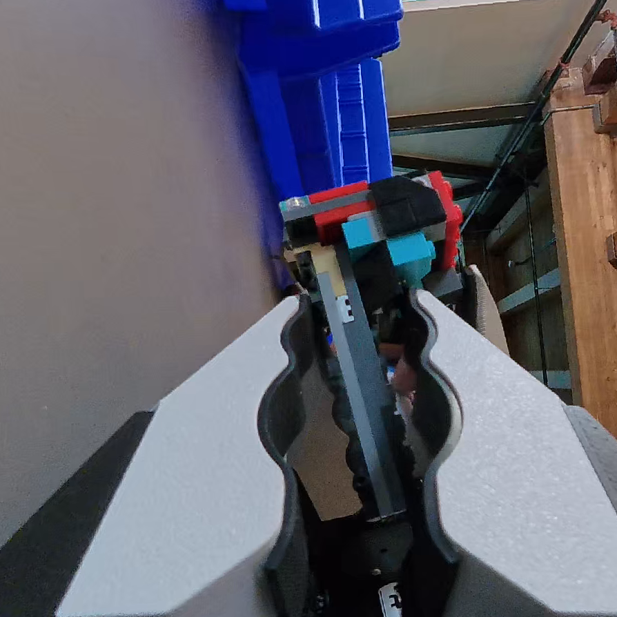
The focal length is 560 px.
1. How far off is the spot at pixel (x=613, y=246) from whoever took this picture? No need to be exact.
476 centimetres
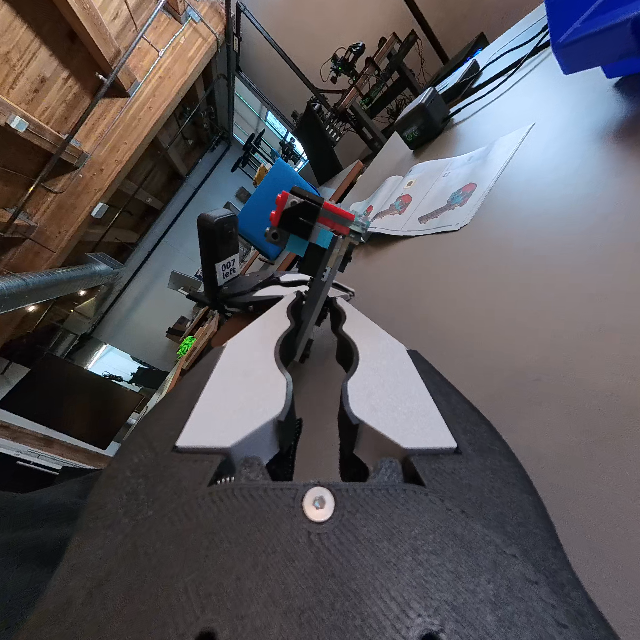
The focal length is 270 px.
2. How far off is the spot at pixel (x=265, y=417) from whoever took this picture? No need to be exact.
7 centimetres
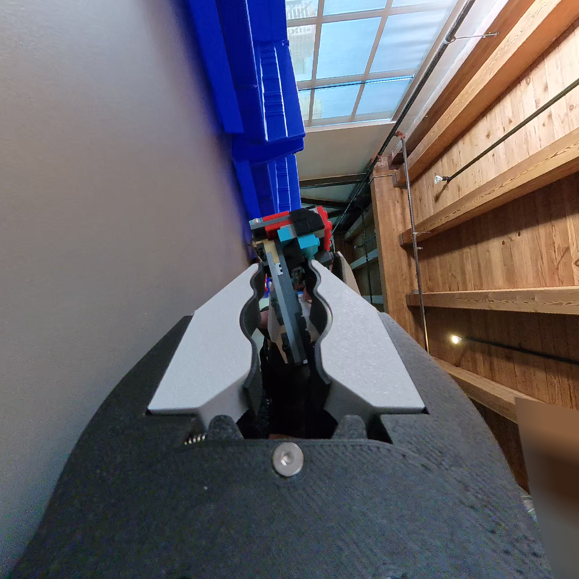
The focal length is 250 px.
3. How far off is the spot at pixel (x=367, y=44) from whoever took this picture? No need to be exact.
288 centimetres
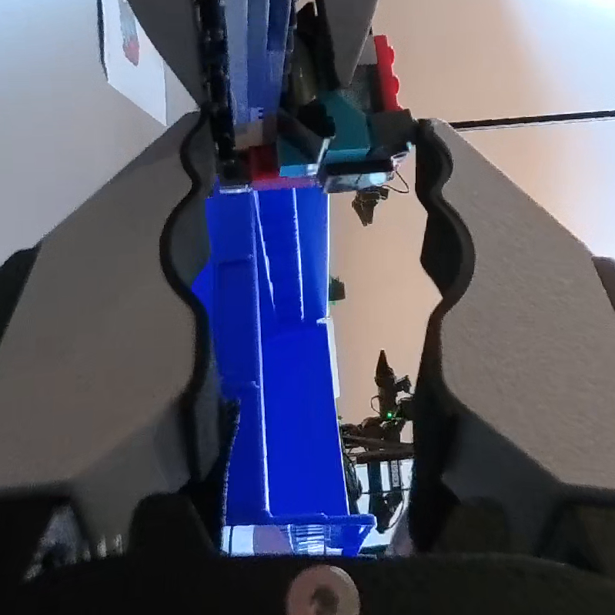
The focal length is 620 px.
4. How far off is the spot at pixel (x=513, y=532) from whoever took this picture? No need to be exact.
7 centimetres
